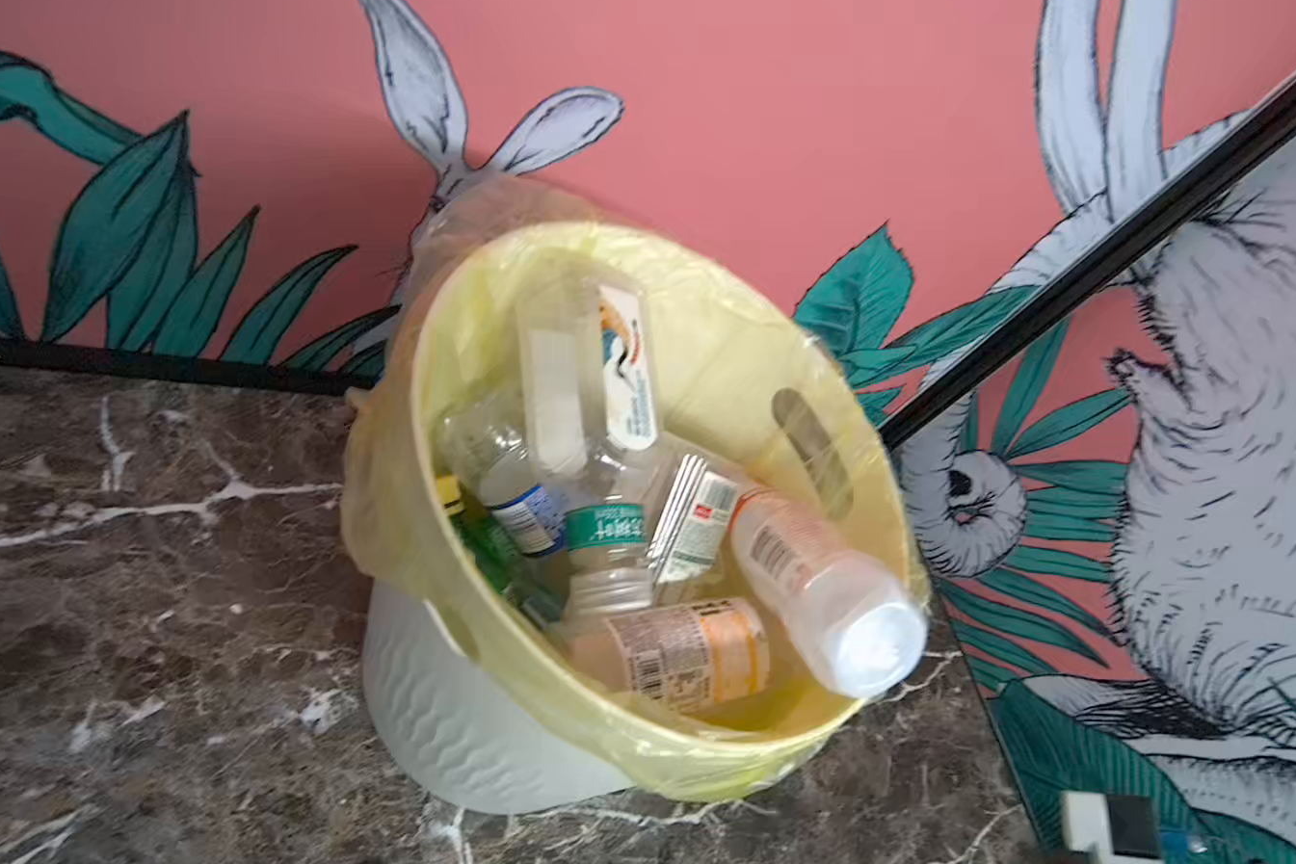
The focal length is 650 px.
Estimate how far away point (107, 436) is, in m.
0.44
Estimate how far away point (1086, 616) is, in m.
0.77
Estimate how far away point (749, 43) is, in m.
0.44
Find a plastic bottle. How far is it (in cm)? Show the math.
Pixel: (815, 583)
Opposite edges: (778, 620), (866, 554)
Size in the image = sqrt((866 - 778)**2 + (620 - 554)**2) = 110 px
Real size ~ 5.0 cm
Distance = focal length * real size / size in the image = 650 * 5.0 / 110 = 29.5 cm
